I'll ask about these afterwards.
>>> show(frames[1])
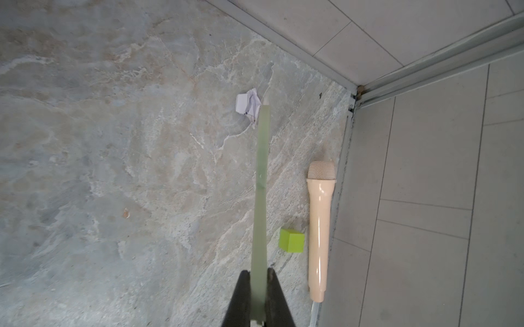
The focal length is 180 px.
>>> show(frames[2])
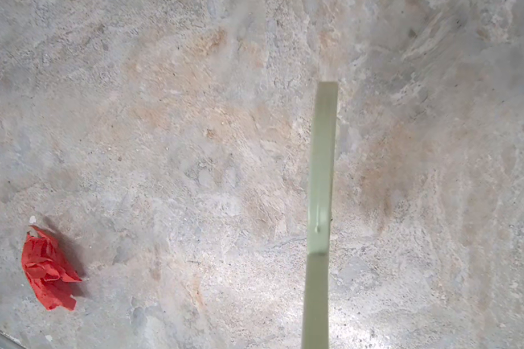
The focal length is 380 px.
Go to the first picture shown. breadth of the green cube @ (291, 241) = 4.2 centimetres.
